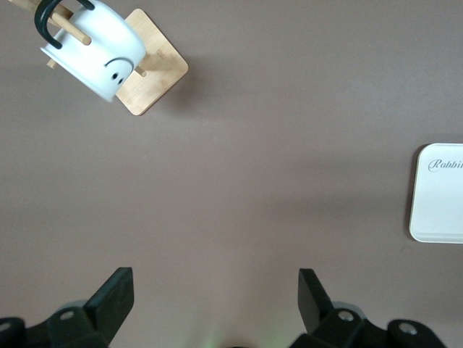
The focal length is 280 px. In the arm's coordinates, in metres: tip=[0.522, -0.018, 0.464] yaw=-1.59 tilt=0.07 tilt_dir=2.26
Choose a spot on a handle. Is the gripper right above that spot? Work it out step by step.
Handle: pixel (39, 21)
Where the gripper would land: (240, 176)
Offset right in the picture ≈ -0.192 m
Offset up in the picture ≈ 0.206 m
Picture right, in the arm's axes = (cos(yaw), sin(yaw)) = (cos(-1.59), sin(-1.59)) = (-0.019, -1.000)
Picture up, in the arm's axes = (-sin(yaw), cos(yaw)) = (1.000, -0.019)
Move = offset right · picture right + offset up · picture up = -0.192 · (-0.019, -1.000) + 0.206 · (1.000, -0.019) = (0.210, 0.188) m
Goal = tip + move = (0.522, -0.018) + (0.210, 0.188) = (0.732, 0.170) m
Length of the move = √(0.210² + 0.188²) = 0.282 m
Lined up (within 0.02 m)? 0.282 ≥ 0.02, so no
